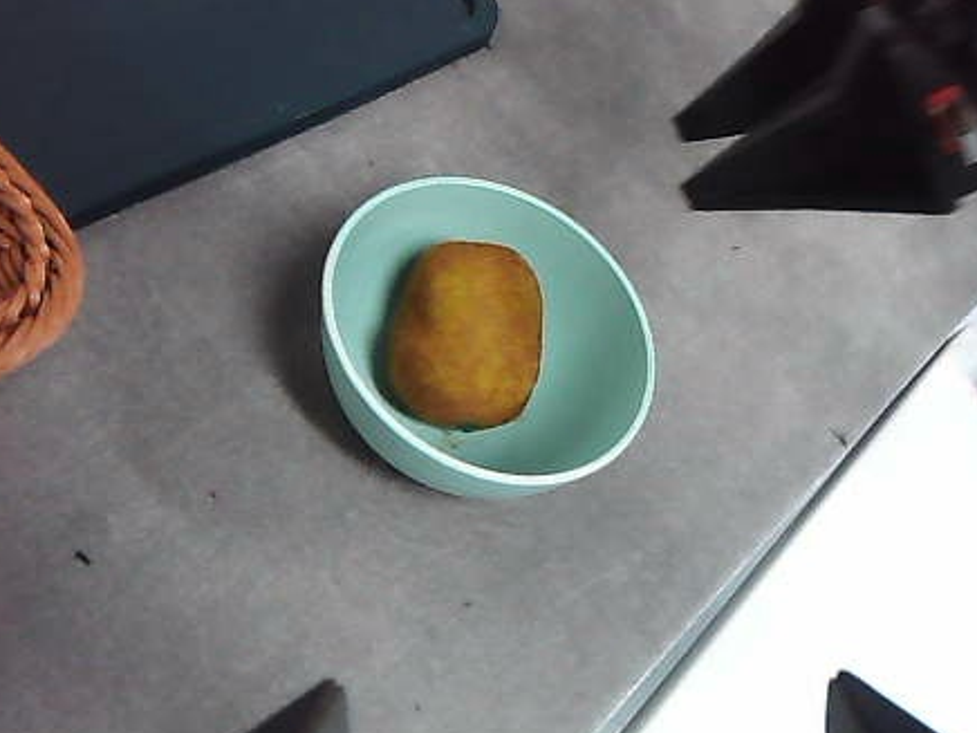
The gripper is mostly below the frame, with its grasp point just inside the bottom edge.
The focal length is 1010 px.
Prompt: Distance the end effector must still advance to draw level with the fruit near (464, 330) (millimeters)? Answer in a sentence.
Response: To be level with the fruit near (464, 330), the gripper must still advance 241 millimeters.

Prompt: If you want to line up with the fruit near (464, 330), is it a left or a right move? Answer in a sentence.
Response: Measured against the claw, the fruit near (464, 330) lies left.

